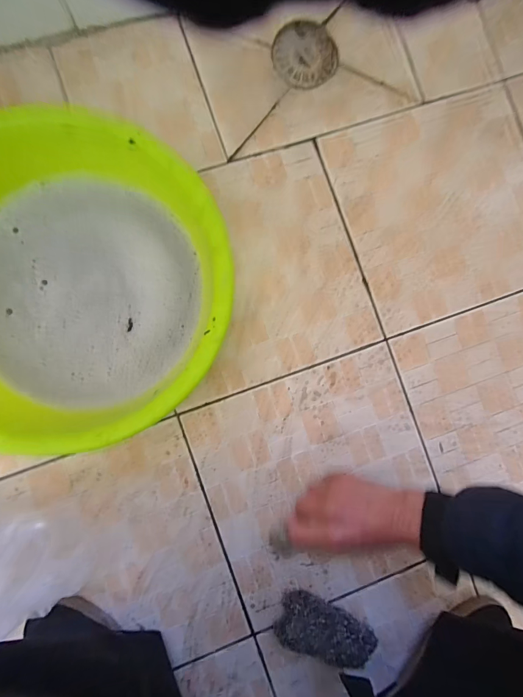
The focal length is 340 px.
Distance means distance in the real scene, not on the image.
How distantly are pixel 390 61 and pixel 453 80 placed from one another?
0.098 meters

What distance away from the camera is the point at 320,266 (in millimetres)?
477

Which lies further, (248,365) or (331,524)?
(248,365)

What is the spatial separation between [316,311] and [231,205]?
18.6 centimetres

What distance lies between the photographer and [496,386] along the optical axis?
0.495 metres

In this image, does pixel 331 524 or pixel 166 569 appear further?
pixel 166 569

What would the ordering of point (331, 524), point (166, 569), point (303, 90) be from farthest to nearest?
point (303, 90), point (166, 569), point (331, 524)

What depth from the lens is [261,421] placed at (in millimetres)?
460

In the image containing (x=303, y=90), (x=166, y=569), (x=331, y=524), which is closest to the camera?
(x=331, y=524)

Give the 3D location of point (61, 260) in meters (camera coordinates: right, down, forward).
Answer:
(-0.242, -0.107, 0.412)

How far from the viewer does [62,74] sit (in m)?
0.461

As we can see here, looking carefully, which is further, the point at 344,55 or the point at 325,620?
the point at 344,55

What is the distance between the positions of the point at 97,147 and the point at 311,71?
0.342 meters

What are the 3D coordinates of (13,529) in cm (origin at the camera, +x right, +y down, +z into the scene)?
(-25.5, 18.7, 34.9)

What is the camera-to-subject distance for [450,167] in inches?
19.72

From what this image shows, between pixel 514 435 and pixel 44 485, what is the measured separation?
2.120ft

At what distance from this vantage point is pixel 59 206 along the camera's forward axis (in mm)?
409

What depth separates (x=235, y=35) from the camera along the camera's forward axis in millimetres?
489

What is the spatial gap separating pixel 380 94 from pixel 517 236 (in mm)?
293

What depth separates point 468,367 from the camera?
0.490 meters

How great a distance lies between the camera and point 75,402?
399mm

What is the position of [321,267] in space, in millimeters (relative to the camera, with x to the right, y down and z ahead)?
(84, -114, 477)

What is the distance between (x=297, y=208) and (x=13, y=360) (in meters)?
0.409
